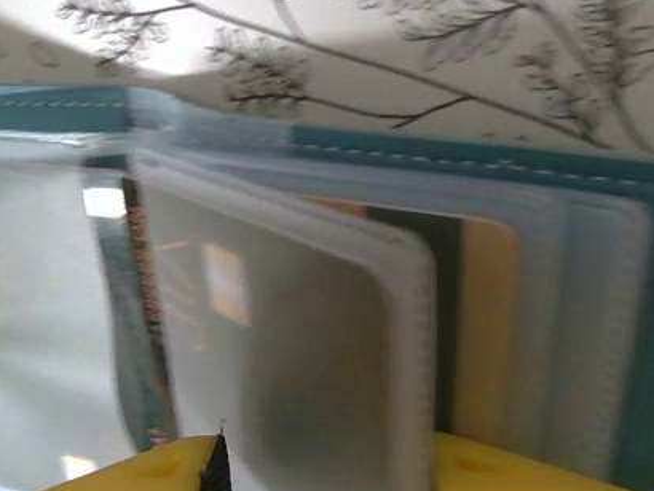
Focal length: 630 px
Looking at the spot at <338, 99> and the spot at <165, 488>, the one further back is the spot at <338, 99>.
The spot at <313, 120> and the spot at <530, 456> are 6.0 cm apart.
Going straight from the spot at <402, 482> to the spot at <278, 349> covers 2.4 cm.
